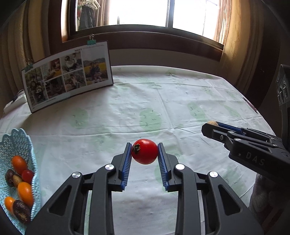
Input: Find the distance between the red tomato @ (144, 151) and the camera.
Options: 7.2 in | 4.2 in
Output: 4.2 in
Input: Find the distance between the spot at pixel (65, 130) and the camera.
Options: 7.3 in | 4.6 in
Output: 7.3 in
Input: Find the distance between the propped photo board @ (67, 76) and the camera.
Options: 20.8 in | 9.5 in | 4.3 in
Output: 9.5 in
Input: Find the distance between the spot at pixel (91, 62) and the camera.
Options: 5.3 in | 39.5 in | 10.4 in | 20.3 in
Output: 10.4 in
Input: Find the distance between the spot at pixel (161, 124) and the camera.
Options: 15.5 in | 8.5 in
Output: 8.5 in
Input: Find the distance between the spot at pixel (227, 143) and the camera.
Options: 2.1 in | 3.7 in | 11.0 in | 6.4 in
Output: 3.7 in
